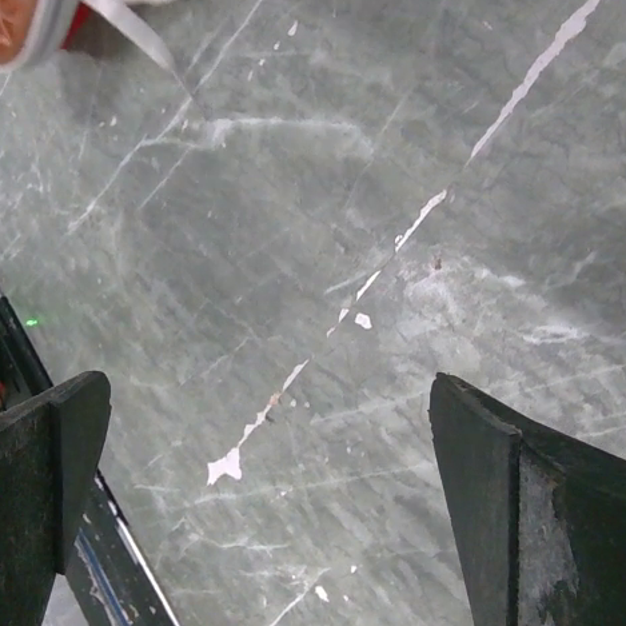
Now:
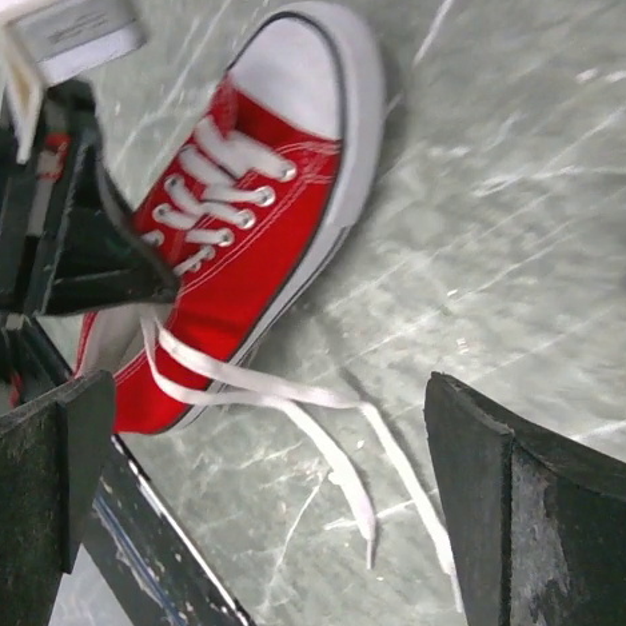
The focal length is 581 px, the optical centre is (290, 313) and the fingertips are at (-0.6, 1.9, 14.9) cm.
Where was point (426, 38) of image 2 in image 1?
[493, 123]
